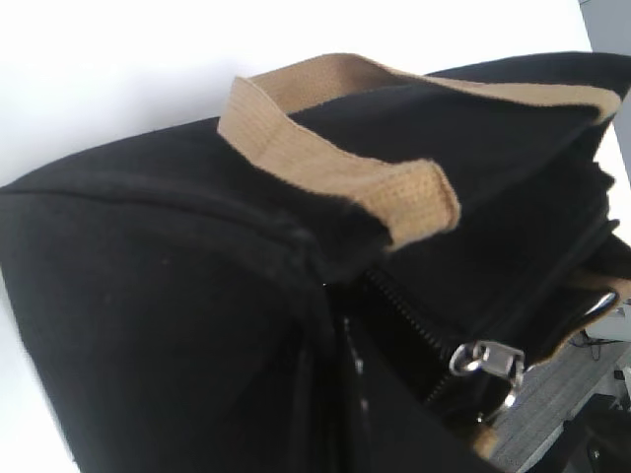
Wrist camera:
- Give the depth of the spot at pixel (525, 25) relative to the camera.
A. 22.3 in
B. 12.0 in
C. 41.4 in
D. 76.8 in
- A
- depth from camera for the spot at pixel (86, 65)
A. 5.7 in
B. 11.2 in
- B
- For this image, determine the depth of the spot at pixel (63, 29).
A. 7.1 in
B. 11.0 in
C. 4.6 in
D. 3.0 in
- B
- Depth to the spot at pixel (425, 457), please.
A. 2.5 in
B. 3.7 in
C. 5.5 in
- A
